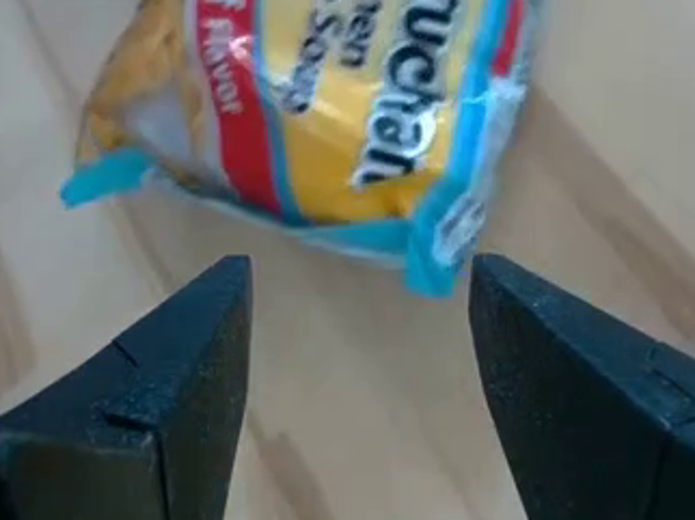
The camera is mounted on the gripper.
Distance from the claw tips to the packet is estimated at 3 inches.
